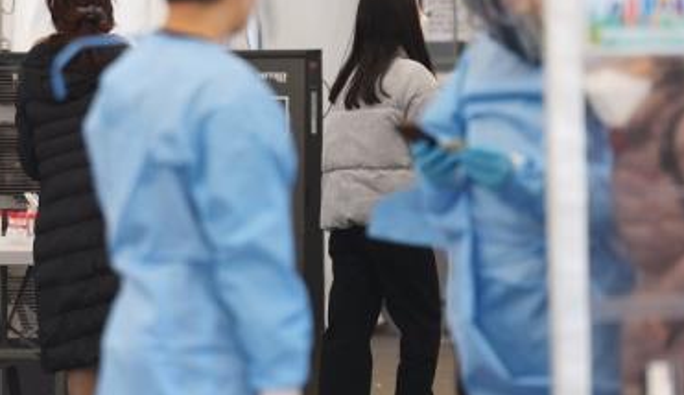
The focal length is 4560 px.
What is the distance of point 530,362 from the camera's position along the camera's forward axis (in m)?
8.86

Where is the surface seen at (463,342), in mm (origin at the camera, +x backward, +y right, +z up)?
(-8903, 238, -283)

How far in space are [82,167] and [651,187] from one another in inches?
244

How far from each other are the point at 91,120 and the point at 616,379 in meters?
1.03

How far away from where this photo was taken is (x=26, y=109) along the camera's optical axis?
14422 millimetres

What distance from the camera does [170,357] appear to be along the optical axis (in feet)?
23.7

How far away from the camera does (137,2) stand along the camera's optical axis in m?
21.4

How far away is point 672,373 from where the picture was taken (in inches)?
311

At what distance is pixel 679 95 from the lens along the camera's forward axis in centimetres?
772

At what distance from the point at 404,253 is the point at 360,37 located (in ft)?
2.71

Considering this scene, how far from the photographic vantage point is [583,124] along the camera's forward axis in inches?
301

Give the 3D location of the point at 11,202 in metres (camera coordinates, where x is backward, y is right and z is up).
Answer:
(-18.90, -1.37, -0.02)

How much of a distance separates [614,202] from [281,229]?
0.86 m

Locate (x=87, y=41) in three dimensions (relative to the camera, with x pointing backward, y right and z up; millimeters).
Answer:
(-8678, -484, 297)

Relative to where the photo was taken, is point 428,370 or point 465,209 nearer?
point 465,209

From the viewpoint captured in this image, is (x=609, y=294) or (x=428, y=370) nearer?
(x=609, y=294)

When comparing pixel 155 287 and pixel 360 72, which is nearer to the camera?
pixel 155 287

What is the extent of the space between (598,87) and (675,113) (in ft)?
0.53

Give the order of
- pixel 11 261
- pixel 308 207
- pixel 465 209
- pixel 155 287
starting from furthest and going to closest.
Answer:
pixel 308 207, pixel 11 261, pixel 465 209, pixel 155 287

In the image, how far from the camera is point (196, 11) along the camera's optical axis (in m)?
7.54

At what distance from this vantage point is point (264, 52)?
1863 cm

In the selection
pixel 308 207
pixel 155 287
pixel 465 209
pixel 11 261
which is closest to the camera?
pixel 155 287

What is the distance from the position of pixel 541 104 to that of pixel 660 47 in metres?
1.26
